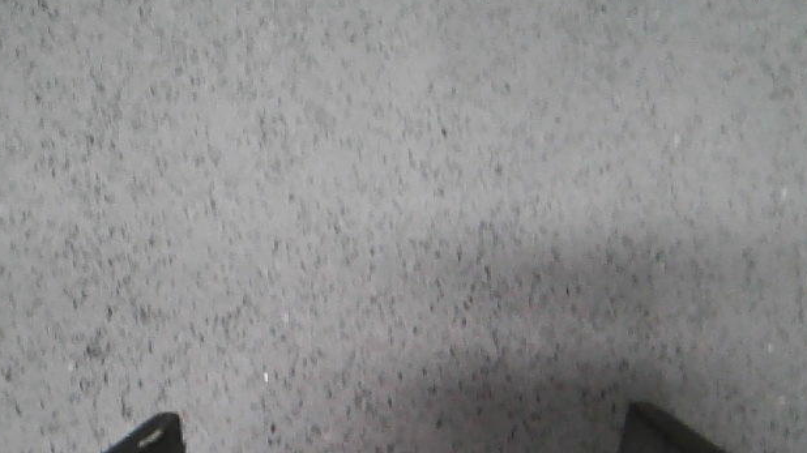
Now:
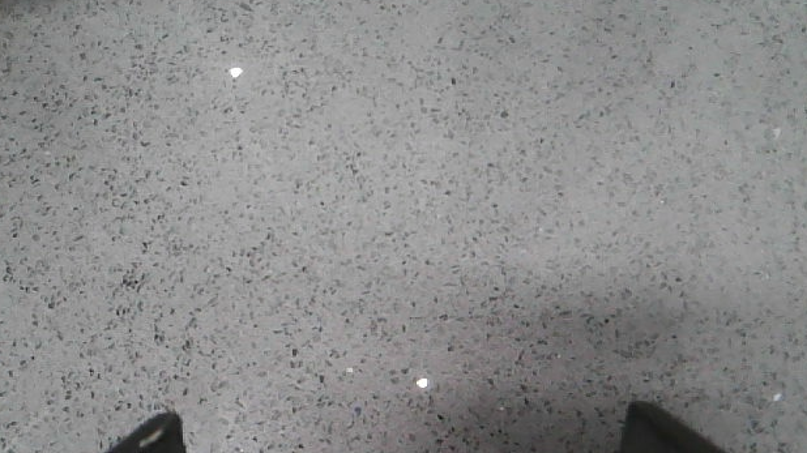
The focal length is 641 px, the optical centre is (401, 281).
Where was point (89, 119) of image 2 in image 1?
[46, 169]
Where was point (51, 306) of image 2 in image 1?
[8, 380]
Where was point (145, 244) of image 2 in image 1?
[110, 311]
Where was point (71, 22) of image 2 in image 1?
[24, 57]
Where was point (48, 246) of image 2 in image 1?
[4, 313]
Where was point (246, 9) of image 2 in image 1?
[218, 46]
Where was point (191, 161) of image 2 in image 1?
[159, 217]
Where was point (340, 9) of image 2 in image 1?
[321, 48]
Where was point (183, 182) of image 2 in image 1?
[151, 241]
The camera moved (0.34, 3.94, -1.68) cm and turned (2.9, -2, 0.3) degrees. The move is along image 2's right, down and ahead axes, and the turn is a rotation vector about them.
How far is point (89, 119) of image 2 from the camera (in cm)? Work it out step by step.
Same point in image 1: (46, 169)
Lens distortion: small
With the camera's turn undone = (46, 169) rotated by (-2.9, 2, -0.3) degrees = (77, 206)
Shift in y = 206 - 119 = 87 px
Pixels from centre = 206 - 281 = -75 px
Depth = (focal length × move down - pixels from centre × move ahead) / shift = (641 × 3.94 - (-75) × (-1.68)) / 87 = (2525.54 - 126) / 87 = 2399.54 / 87 = 27.6 cm
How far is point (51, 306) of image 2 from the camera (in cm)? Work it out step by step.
Same point in image 1: (8, 380)
Lens distortion: small
With the camera's turn undone = (8, 380) rotated by (-2.9, 2, -0.3) degrees = (35, 413)
Shift in y = 413 - 306 = 107 px
Pixels from centre = 413 - 281 = 132 px
Depth = (focal length × move down - pixels from centre × move ahead) / shift = (641 × 3.94 - 132 × (-1.68)) / 107 = (2525.54 - (-221.76)) / 107 = 2747.3 / 107 = 25.7 cm
